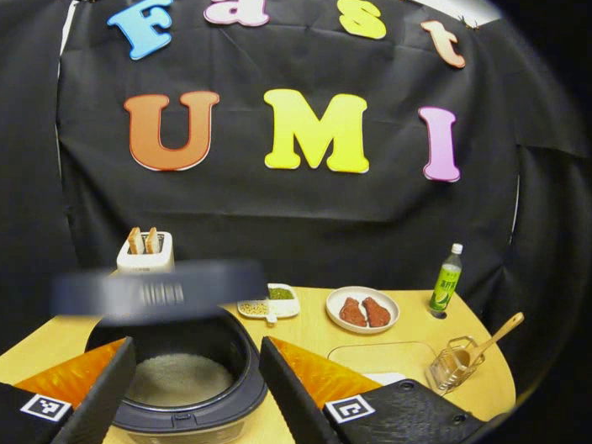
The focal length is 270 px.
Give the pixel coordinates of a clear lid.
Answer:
(383,356)

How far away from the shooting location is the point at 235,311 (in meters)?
0.58

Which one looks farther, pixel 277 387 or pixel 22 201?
pixel 22 201

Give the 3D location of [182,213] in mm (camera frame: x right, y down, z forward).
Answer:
(-344, -32, 763)

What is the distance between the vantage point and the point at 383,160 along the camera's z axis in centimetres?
82.7

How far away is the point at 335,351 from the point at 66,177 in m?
1.01

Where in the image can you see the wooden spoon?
(498, 335)

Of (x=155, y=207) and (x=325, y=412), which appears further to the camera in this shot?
(x=155, y=207)

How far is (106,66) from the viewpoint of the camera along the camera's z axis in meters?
0.60

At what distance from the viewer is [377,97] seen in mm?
774

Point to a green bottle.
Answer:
(446, 279)

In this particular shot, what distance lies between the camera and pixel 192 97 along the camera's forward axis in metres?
0.70

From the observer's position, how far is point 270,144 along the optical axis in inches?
30.55

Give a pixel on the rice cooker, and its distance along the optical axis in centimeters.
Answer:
(185, 419), 17.1 centimeters

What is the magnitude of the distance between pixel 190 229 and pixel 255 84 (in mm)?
556

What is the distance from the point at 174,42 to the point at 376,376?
1.13m

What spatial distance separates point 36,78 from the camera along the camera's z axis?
443 mm

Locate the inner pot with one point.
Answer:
[181,381]

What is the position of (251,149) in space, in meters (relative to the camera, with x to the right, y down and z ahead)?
(-0.122, -0.247, 0.770)

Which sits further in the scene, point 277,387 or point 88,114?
point 88,114

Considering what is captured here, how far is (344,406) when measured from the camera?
0.235ft

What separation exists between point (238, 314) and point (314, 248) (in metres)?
0.39

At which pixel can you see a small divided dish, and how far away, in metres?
(263, 306), 0.610 metres
